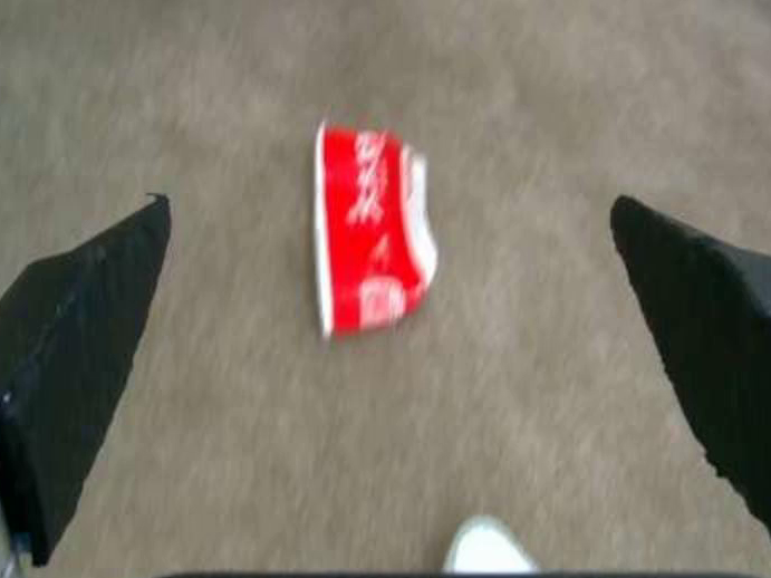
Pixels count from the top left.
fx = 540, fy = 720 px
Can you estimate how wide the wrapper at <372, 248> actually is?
11.0 centimetres
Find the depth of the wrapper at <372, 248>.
50.4 centimetres
